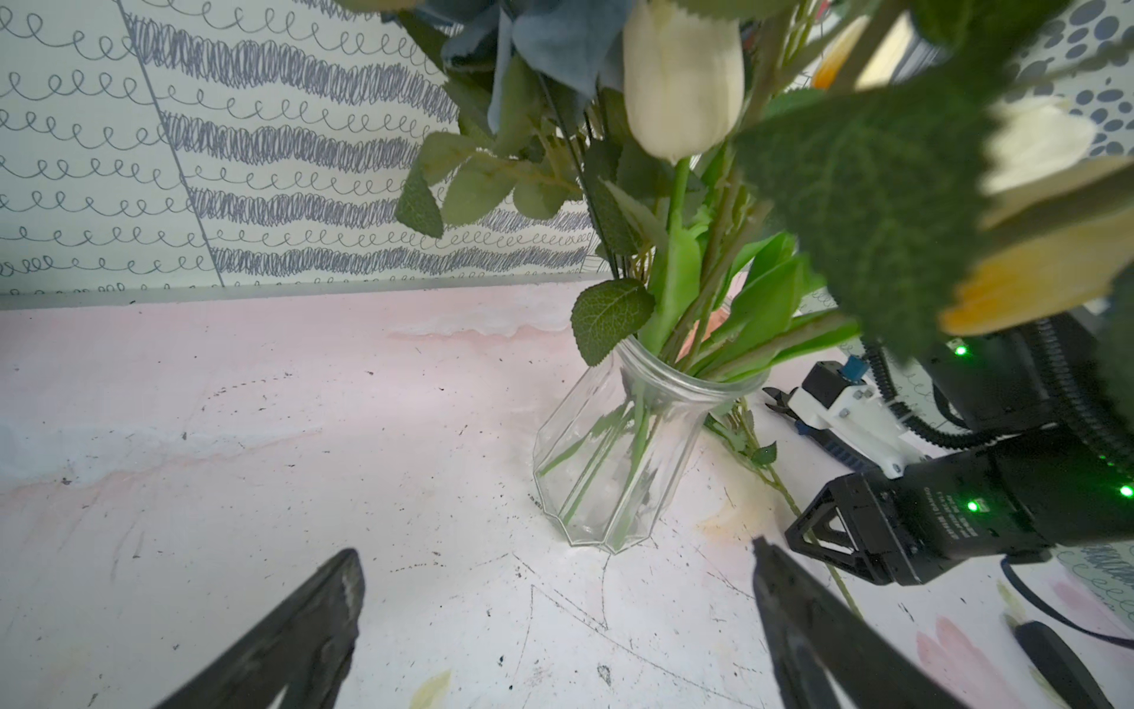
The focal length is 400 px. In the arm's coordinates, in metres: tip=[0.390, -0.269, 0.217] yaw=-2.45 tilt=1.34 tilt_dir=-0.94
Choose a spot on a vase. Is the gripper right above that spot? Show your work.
Vase: pixel (616, 439)
Spot straight below the gripper: below the picture
Error right in the picture ≈ 0.060 m
Error up in the picture ≈ 0.114 m
Picture right, in the arm's axes = (cos(yaw), sin(yaw)) = (cos(-2.45), sin(-2.45)) = (-0.770, -0.638)
Picture up, in the arm's axes = (-sin(yaw), cos(yaw)) = (0.638, -0.770)
Move = error right × picture right + error up × picture up = 0.060 × (-0.770, -0.638) + 0.114 × (0.638, -0.770) = (0.027, -0.126) m
Target = tip + move = (0.390, -0.269) + (0.027, -0.126) = (0.417, -0.395) m
Distance to move = √(0.027² + (-0.126)²) = 0.129 m
Lined up (within 0.02 m)? 0.129 ≥ 0.02, so no
